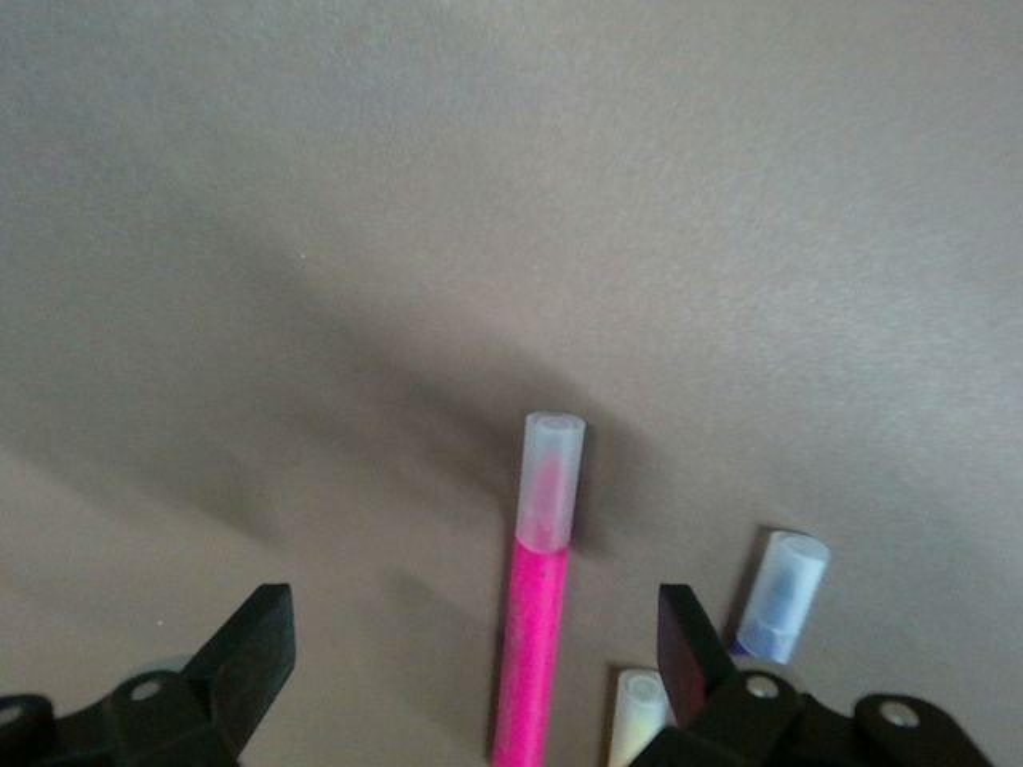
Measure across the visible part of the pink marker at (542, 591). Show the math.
Actual span ~ 1.4 cm
Edges: (511, 588), (561, 593)
Span in pixels = sqrt((561 - 511)**2 + (593 - 588)**2) = 50 px
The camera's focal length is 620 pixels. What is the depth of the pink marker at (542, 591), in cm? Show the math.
Depth = focal length * actual span / span in pixels = 620 * 1.4 / 50 = 17.4 cm
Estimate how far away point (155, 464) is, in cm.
17.7
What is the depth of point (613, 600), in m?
0.181
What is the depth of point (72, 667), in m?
0.201
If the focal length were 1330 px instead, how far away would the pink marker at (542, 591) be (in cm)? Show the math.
Depth = focal length * actual span / span in pixels = 1330 * 1.4 / 50 = 37.2 cm
